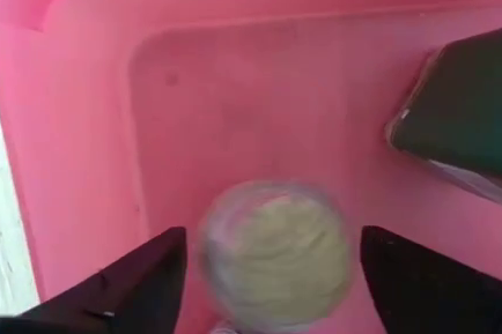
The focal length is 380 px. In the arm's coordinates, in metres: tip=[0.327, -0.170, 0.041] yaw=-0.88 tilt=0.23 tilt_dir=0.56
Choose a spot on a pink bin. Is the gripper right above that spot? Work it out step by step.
Pink bin: pixel (194, 80)
Where the gripper would land: (266, 223)
Gap right in the image ≈ -0.025 m
Gap up in the image ≈ 0.050 m
Image right, in the arm's axes = (cos(yaw), sin(yaw)) = (cos(-0.88), sin(-0.88)) = (0.637, -0.771)
Image up, in the arm's axes = (-sin(yaw), cos(yaw)) = (0.771, 0.637)
Move = gap right × image right + gap up × image up = -0.025 × (0.637, -0.771) + 0.050 × (0.771, 0.637) = (0.023, 0.051) m
New position = tip + move = (0.327, -0.170) + (0.023, 0.051) = (0.350, -0.119) m
Distance to move = √(0.023² + 0.051²) = 0.056 m
Lined up (within 0.02 m)? 0.056 ≥ 0.02, so no
